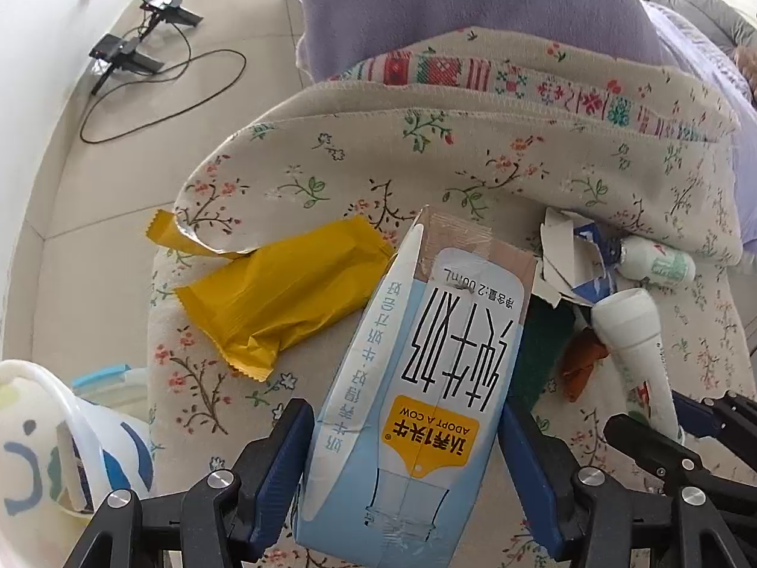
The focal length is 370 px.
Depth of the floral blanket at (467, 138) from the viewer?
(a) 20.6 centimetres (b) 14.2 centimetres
(a) 20.6 centimetres
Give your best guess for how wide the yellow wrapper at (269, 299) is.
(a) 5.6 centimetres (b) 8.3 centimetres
(a) 5.6 centimetres
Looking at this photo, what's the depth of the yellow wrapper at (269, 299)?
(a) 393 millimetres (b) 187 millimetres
(b) 187 millimetres
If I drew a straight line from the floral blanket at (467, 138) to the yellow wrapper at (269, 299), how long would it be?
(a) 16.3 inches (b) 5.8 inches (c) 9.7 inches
(b) 5.8 inches
